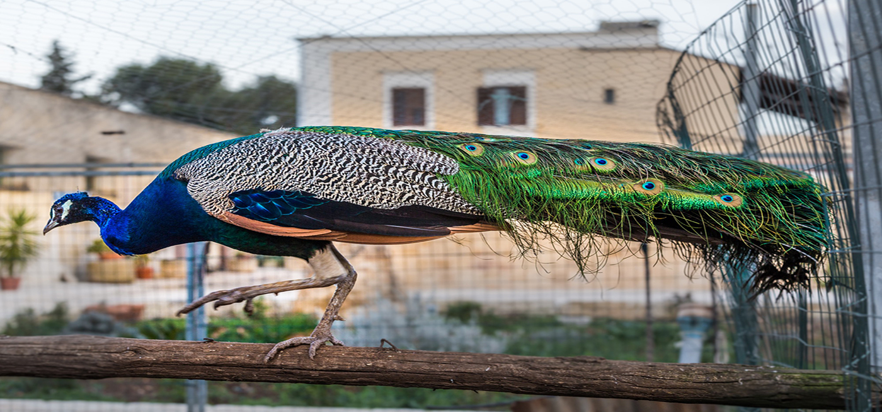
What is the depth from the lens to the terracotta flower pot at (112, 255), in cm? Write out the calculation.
Edge pixels: (99, 258), (123, 256)
Real size across the line of sight: about 25.0 cm
Apparent size = sqrt((123 - 99)^2 + (258 - 256)^2) = 24 px
Focal length: about 600 px
Depth = focal length * real size / apparent size = 600 * 25.0 / 24 = 625.0 cm
